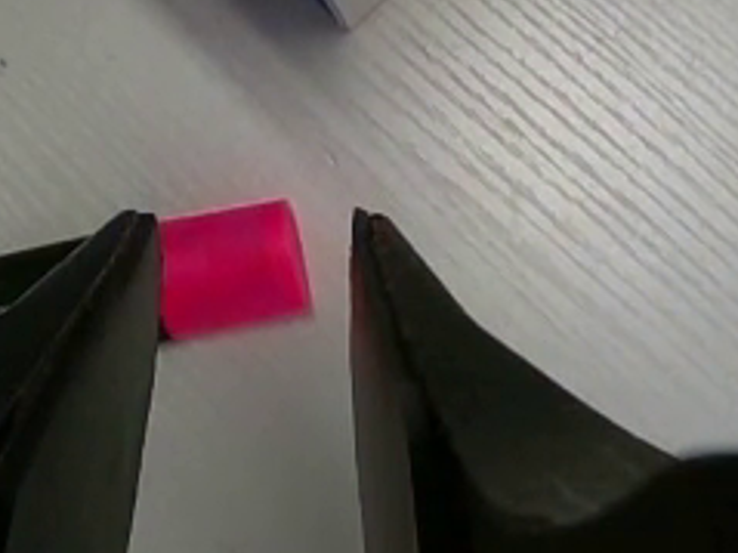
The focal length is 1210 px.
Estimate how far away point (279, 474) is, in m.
0.280
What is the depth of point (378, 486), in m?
0.111
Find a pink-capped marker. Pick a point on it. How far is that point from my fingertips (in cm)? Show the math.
Where the fingertips would meet: at (252, 246), depth ≈ 14.9 cm
Pink-capped marker: at (236, 270), depth ≈ 26.8 cm
Ahead = object depth - fingertip depth = 26.8 - 14.9 = 11.9 cm
Right of the fingertips ≈ -0.9 cm
Down from the fingertips ≈ 1.9 cm
Distance = √(ahead² + right² + down²) = √(11.9² + (-0.9)² + 1.9²) = 12.1 cm
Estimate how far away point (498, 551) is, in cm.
4.4
